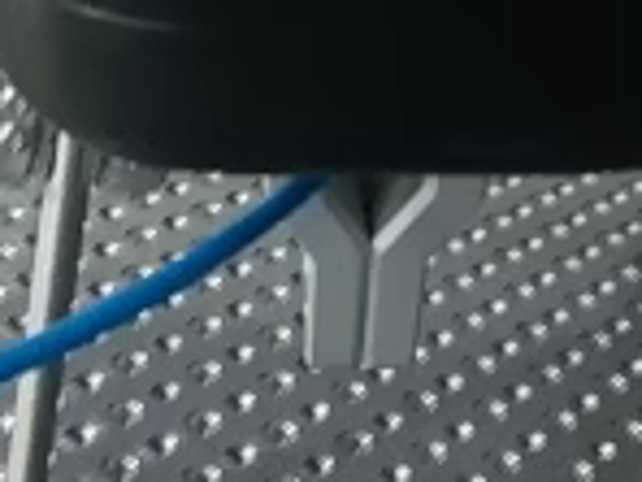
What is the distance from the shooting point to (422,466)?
33.7 centimetres

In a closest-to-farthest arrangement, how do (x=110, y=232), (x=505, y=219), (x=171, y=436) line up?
(x=171, y=436), (x=110, y=232), (x=505, y=219)

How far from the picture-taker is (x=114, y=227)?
1.296ft

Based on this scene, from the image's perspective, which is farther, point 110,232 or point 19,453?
point 110,232

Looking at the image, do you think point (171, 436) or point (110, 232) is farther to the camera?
point (110, 232)

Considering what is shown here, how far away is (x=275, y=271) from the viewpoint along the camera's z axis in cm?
39.5

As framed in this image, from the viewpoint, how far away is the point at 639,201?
0.484m

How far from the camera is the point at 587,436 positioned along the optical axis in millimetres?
362

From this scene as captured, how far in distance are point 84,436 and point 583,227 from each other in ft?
0.686

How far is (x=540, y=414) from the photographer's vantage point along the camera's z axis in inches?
14.42

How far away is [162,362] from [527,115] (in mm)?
268

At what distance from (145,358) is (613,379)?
5.46 inches

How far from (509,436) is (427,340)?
4.2cm

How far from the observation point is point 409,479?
1.090 feet

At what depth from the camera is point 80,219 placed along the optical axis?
0.736ft

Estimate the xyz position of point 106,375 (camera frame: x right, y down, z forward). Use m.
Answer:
(-0.056, 0.035, 0.338)

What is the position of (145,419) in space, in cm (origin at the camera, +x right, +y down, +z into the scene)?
(-4.4, 4.5, 32.8)
